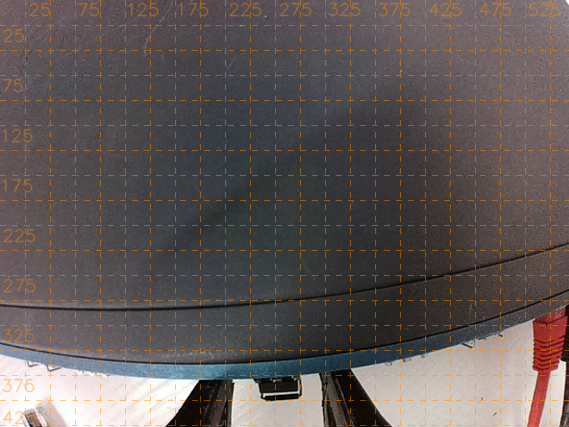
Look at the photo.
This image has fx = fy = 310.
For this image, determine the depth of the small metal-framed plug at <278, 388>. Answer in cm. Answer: Around 8 cm.
